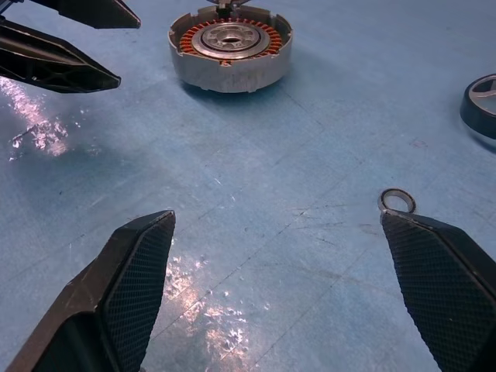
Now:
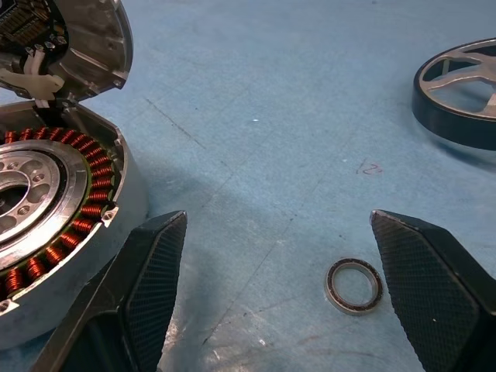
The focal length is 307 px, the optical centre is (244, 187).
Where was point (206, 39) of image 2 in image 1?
out of view
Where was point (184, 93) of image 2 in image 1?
hidden
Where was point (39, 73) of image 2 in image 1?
out of view
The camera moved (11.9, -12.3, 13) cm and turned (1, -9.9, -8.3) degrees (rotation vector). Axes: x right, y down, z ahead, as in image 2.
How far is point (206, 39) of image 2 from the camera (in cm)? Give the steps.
In image 1: out of view, so can't triangulate
Estimated depth ≈ 25.0 cm
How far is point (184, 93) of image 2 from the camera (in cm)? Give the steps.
In image 1: hidden, so can't triangulate
Estimated depth ≈ 20.9 cm
